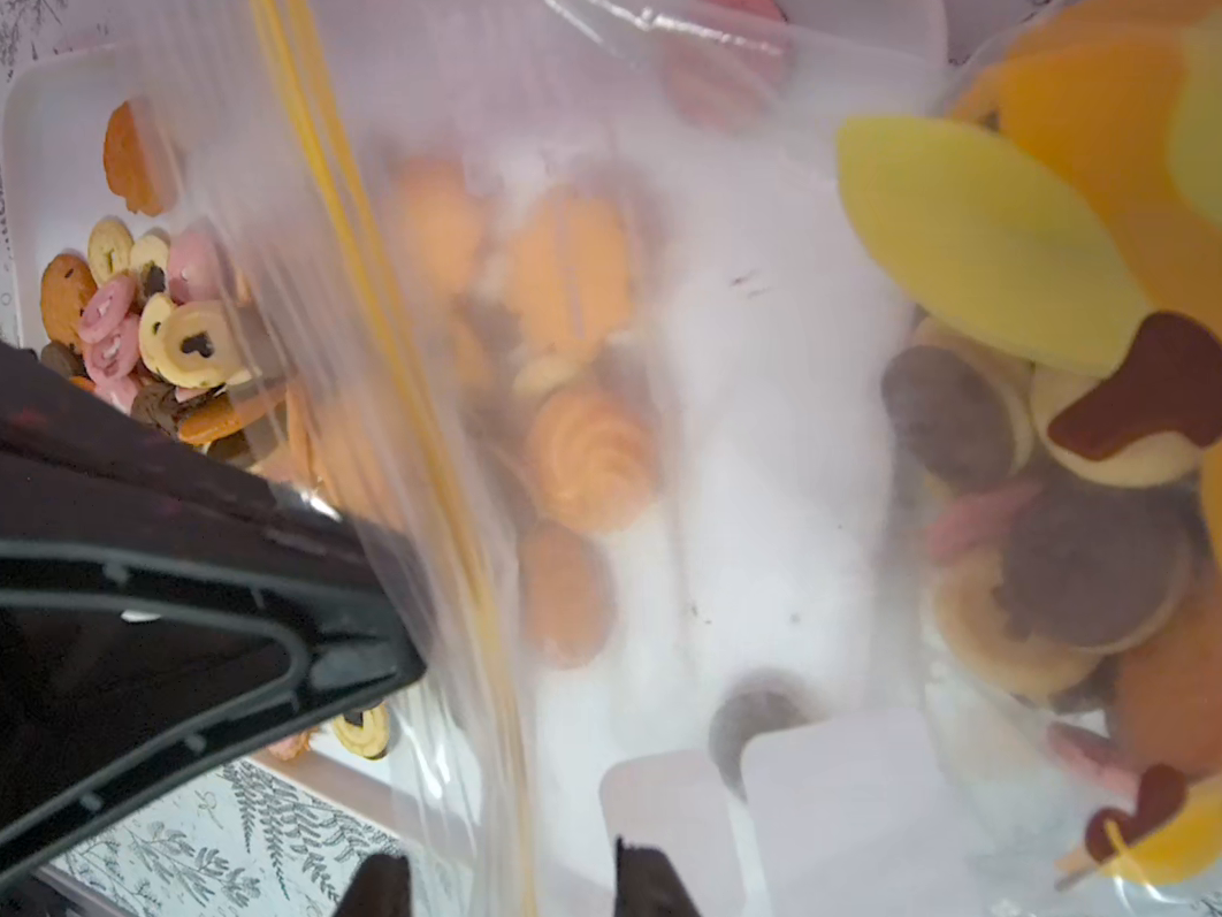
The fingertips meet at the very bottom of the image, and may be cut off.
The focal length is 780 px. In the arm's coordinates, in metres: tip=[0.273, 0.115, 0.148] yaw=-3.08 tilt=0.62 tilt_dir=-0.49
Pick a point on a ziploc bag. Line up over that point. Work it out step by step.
Ziploc bag: pixel (1183, 383)
Going straight down, the gripper lands at: (766, 600)
Gap right in the picture ≈ 0.069 m
Gap up in the picture ≈ 0.059 m
Picture right, in the arm's axes = (cos(yaw), sin(yaw)) = (cos(-3.08), sin(-3.08)) = (-0.998, -0.062)
Picture up, in the arm's axes = (-sin(yaw), cos(yaw)) = (0.062, -0.998)
Move = gap right · picture right + gap up · picture up = 0.069 · (-0.998, -0.062) + 0.059 · (0.062, -0.998) = (-0.065, -0.063) m
New position = tip + move = (0.273, 0.115) + (-0.065, -0.063) = (0.208, 0.052) m
Length of the move = √((-0.065)² + (-0.063)²) = 0.091 m
Already lined up (within 0.02 m)? 0.091 ≥ 0.02, so no
